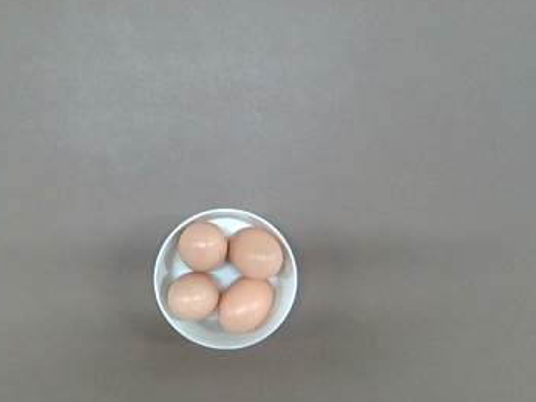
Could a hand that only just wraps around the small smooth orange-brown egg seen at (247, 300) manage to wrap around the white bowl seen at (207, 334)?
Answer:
no
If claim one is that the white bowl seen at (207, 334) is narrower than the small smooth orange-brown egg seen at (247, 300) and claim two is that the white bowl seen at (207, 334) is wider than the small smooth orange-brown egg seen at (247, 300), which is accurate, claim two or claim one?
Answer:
claim two
